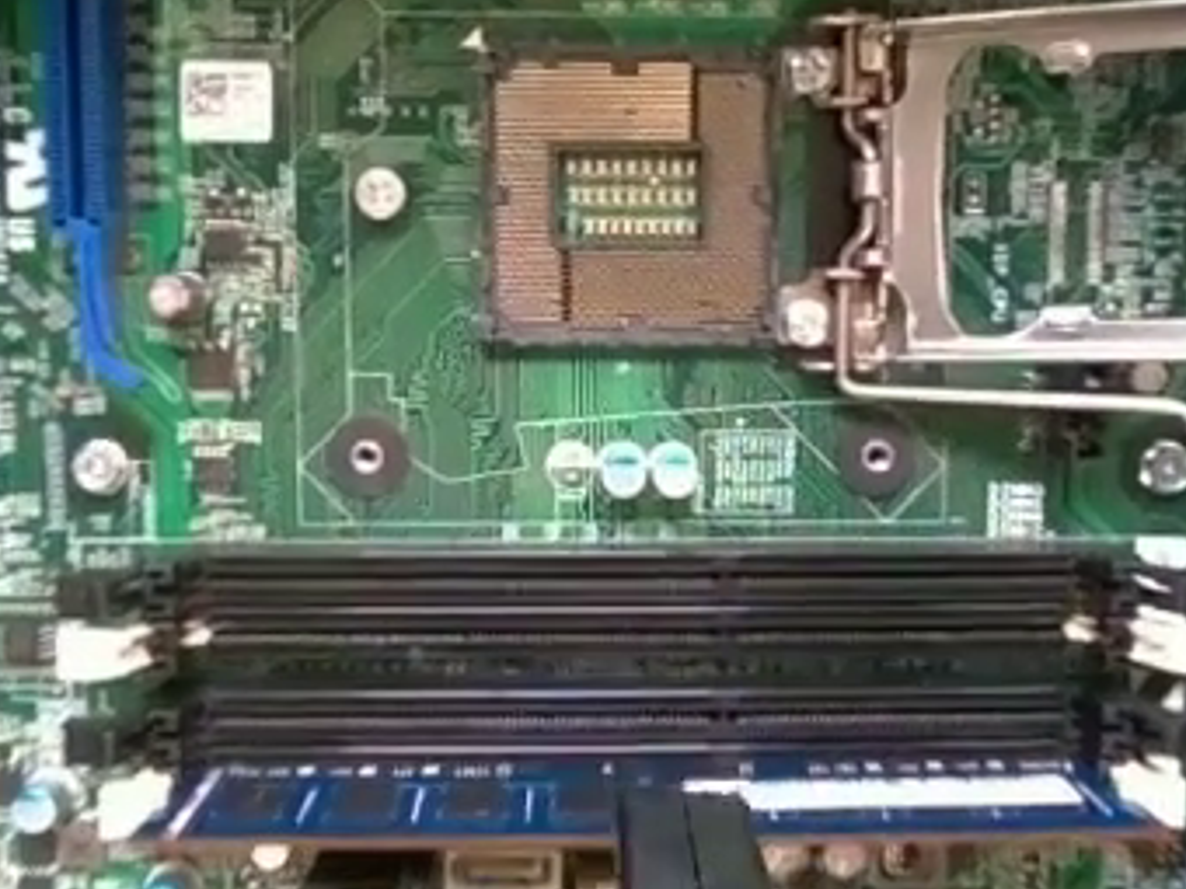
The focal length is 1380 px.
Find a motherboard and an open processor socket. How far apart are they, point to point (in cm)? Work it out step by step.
Motherboard: at (340, 357), depth: about 20.2 cm
Open processor socket: at (626, 193), depth: about 19.9 cm
Difference across the image: about 4.8 cm
Depth difference = 20.2 - 19.9 = 0.3 cm
Distance = sqrt(difference across the image^2 + depth difference^2) = sqrt(4.8^2 + 0.3^2) = 4.8 cm
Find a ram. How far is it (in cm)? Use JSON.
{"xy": [374, 803], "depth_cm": 19.3}
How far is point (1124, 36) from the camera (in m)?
0.18
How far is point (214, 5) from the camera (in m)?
0.20
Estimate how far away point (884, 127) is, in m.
0.19
